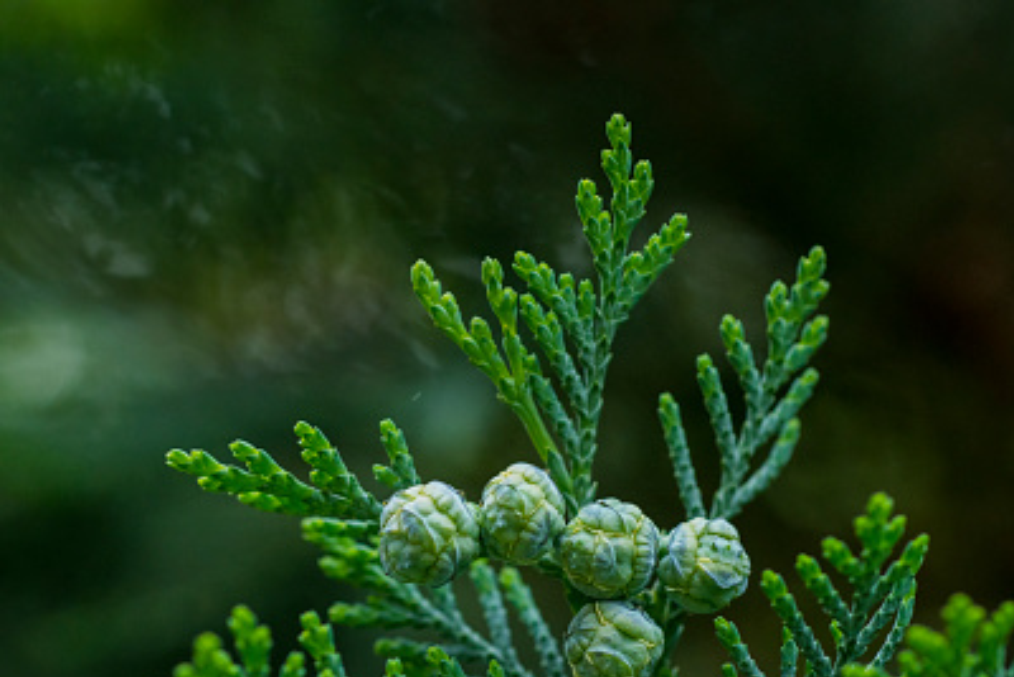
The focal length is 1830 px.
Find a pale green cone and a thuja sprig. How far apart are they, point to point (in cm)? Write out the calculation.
Pale green cone: at (429, 533), depth ≈ 15.5 cm
Thuja sprig: at (564, 318), depth ≈ 17.0 cm
Difference across the image ≈ 2.3 cm
Depth difference = 17.0 − 15.5 = 1.5 cm
Total distance = √(difference across the image² + depth difference²) = √(2.3² + 1.5²) = 2.7 cm
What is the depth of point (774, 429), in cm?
17.6
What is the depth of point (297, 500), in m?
0.167
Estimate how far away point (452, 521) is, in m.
0.157
